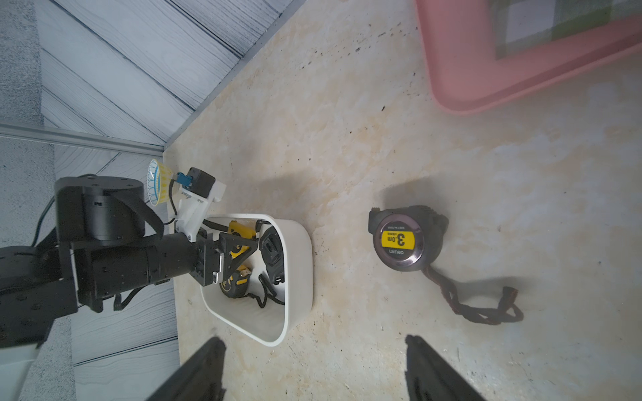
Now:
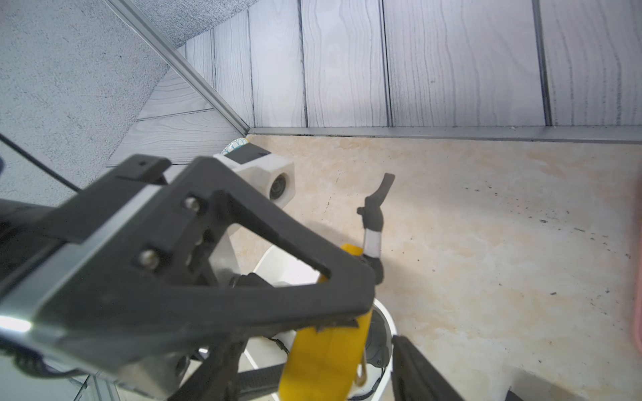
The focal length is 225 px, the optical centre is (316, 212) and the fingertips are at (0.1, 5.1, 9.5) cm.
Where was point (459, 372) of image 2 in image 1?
[352, 224]
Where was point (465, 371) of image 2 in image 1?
[355, 220]
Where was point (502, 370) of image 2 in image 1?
[374, 199]
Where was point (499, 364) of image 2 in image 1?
[371, 197]
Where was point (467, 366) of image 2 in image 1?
[354, 215]
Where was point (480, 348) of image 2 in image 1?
[357, 194]
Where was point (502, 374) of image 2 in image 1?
[375, 202]
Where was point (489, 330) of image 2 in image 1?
[357, 176]
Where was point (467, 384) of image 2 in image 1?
[359, 228]
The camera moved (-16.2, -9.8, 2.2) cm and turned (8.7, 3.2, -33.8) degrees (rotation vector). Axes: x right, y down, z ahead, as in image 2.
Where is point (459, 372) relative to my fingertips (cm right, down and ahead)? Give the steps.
Same point in image 1: (352, 224)
Lens distortion: small
Corrected for the turn = (352, 224) rotated by (-8.7, -3.2, 33.8) degrees = (318, 272)
Parallax in x = 318 - 459 = -141 px
Pixels from centre = 318 - 316 = 2 px
Depth = (focal length · move right - pixels from centre · move ahead) / parallax = (225 · (-16.2) - 2 · 2.2) / (-141) = (-3645 - 4.4) / (-141) = -3649.4 / (-141) = 25.9 cm
Right of the camera ≈ 16.6 cm
Down from the camera ≈ 17.1 cm
From the fingertips = (right, down, depth) - fingertips = (16.6, 17.1, 25.9) - (0.1, 5.1, 9.5) = (16.5, 12.0, 16.4) cm
If I closed now, would that point be between the fingertips? no
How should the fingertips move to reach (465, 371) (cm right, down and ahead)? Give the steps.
Same point in image 1: (355, 220)
Lens distortion: small
Corrected for the turn = (355, 220) rotated by (-8.7, -3.2, 33.8) degrees = (323, 270)
Parallax in x = 323 - 465 = -142 px
Pixels from centre = 323 - 316 = 7 px
Depth = (focal length · move right - pixels from centre · move ahead) / parallax = (225 · (-16.2) - 7 · 2.2) / (-142) = (-3645 - 15.4) / (-142) = -3660.4 / (-142) = 25.8 cm
Right of the camera ≈ 17.2 cm
Down from the camera ≈ 17.0 cm
From the fingertips = (right, down, depth) - fingertips = (17.2, 17.0, 25.8) - (0.1, 5.1, 9.5) = (17.1, 11.9, 16.3) cm
If I closed now, would that point be between the fingertips? no
